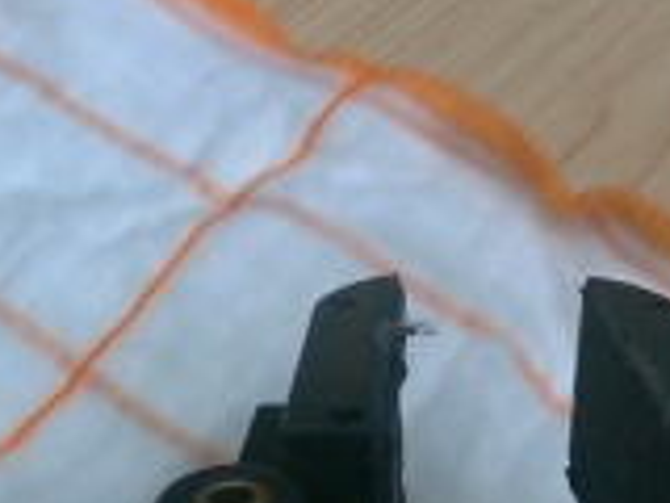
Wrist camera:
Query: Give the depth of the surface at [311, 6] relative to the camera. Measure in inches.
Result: 8.8 in
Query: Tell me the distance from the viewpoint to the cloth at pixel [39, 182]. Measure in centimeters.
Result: 16.9 cm
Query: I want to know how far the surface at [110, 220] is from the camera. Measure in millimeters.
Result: 158 mm
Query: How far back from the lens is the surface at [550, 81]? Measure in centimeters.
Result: 21.0 cm
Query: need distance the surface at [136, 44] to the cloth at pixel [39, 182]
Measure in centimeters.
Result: 3.9 cm
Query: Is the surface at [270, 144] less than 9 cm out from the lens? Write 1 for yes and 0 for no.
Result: 0
